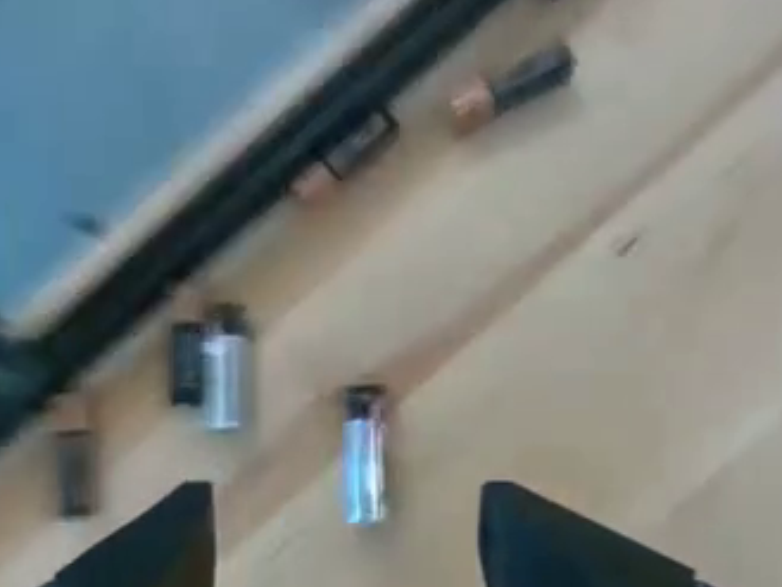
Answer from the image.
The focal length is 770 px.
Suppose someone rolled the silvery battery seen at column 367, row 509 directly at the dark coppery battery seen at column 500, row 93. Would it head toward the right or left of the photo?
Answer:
right
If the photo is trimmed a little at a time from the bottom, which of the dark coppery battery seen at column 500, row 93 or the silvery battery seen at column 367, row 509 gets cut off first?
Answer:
the silvery battery
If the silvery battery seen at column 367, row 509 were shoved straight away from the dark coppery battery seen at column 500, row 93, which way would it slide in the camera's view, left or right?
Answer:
left
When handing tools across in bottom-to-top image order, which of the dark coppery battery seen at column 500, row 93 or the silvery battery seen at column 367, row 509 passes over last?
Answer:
the dark coppery battery
